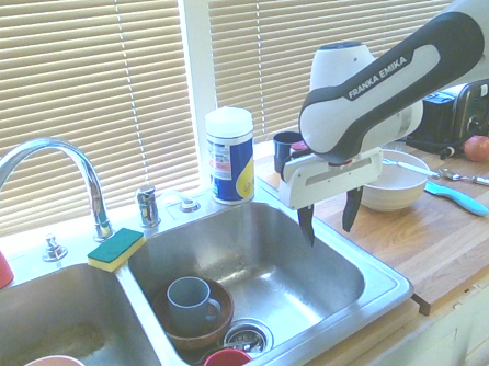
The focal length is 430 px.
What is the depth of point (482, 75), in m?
0.42
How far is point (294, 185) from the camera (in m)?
0.68
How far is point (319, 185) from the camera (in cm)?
70.5
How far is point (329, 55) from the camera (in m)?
0.62
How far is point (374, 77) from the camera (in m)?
0.47
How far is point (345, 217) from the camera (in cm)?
79.9
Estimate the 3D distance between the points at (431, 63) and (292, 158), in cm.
29.2
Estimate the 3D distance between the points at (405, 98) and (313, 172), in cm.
26.2
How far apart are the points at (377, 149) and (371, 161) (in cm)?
2.9
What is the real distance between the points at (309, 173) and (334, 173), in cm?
5.6
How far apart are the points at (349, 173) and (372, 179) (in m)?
0.06
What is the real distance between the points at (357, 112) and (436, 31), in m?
0.12
